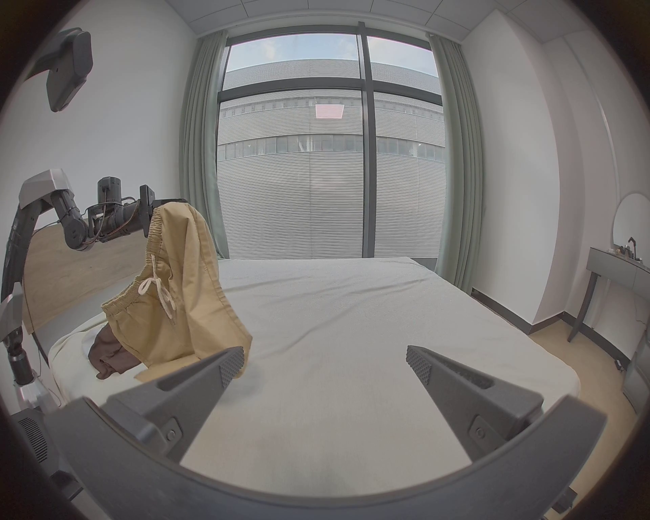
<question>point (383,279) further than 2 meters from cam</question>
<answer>no</answer>
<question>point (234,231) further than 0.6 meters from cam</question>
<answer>yes</answer>
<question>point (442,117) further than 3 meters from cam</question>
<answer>no</answer>
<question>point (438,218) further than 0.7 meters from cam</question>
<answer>yes</answer>
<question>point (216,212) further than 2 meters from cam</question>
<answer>no</answer>
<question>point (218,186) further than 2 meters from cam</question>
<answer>no</answer>
